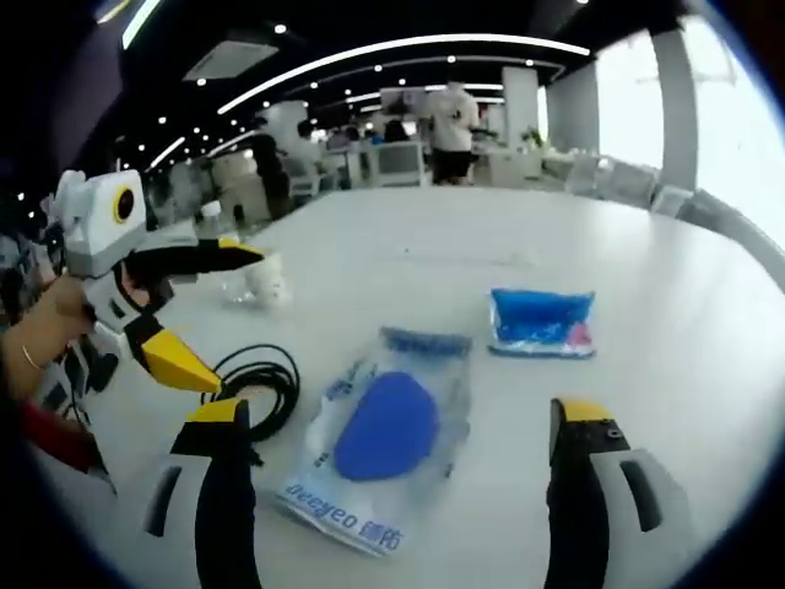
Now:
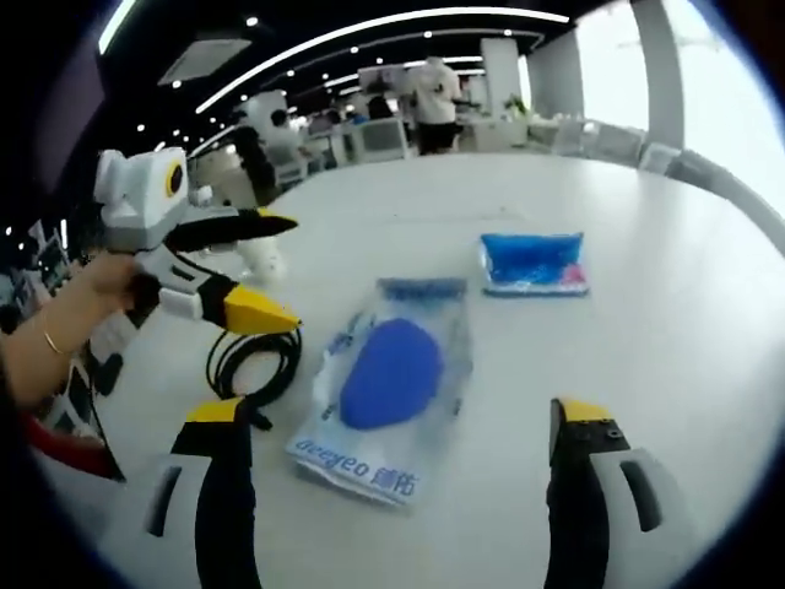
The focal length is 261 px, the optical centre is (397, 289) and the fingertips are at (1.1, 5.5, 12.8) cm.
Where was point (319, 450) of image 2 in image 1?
[309, 497]
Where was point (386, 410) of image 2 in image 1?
[379, 464]
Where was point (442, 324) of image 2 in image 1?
[443, 382]
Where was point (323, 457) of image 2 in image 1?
[312, 505]
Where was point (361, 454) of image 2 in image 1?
[350, 506]
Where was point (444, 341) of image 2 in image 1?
[443, 400]
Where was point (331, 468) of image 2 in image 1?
[320, 517]
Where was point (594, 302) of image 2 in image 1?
[598, 364]
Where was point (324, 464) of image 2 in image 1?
[313, 512]
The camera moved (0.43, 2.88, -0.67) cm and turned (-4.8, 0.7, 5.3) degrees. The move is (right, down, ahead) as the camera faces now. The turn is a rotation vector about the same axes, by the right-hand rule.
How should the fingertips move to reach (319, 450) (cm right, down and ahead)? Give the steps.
In image 1: (309, 497)
Lens distortion: too large to triangulate
Depth ≈ 15.1 cm
Right of the camera ≈ -5.5 cm
Down from the camera ≈ 11.3 cm
Offset = (right, down, depth) − fingertips = (-5.5, 11.3, 15.1) − (1.1, 5.5, 12.8) = (-6.6, 5.8, 2.3) cm
Between the fingers? no
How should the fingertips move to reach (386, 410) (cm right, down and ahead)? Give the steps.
In image 1: (379, 464)
Lens distortion: too large to triangulate
Depth ≈ 17.8 cm
Right of the camera ≈ -0.8 cm
Down from the camera ≈ 9.0 cm
Offset = (right, down, depth) − fingertips = (-0.8, 9.0, 17.8) − (1.1, 5.5, 12.8) = (-1.9, 3.5, 5.0) cm
Between the fingers? no
